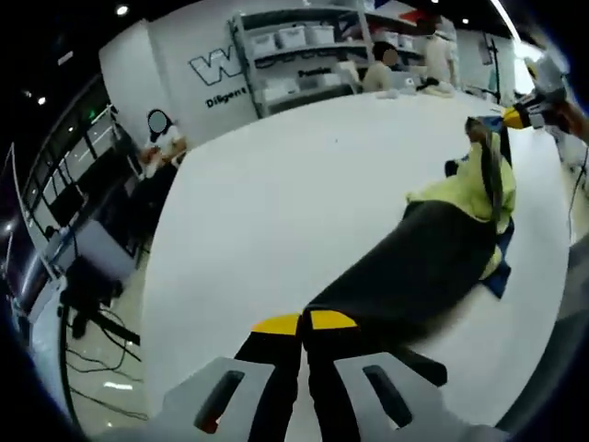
| the seated person at [161, 138] depth estimate | 4.8 ft |
| the white table at [276, 184] z distance from camera | 1.2 ft |
| sensor-to-point [409, 81] distance | 3.0 ft |
| distant one of point [157, 98], point [443, 136] | Point [157, 98] |
| camera distance point [210, 124] minus point [413, 331] | 6.4 ft |
| distance from camera to point [224, 63] | 5.6 ft |
